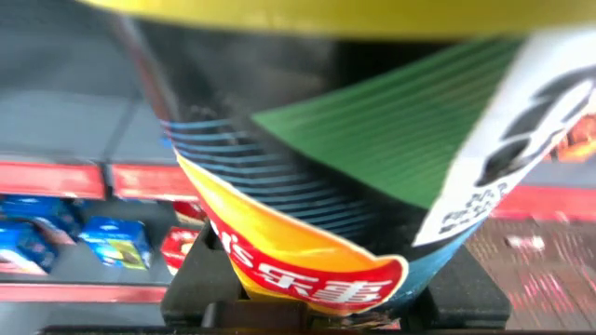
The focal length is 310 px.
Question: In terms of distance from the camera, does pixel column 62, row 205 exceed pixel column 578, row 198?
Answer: Yes.

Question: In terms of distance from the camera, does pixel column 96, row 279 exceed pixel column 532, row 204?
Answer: Yes.

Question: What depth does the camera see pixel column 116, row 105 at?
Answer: 39.2 centimeters.

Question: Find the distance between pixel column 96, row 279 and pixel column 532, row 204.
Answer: 76.8 centimeters.

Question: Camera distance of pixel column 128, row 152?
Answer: 34.3 centimeters.

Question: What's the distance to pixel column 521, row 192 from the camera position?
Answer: 37.0 centimeters.

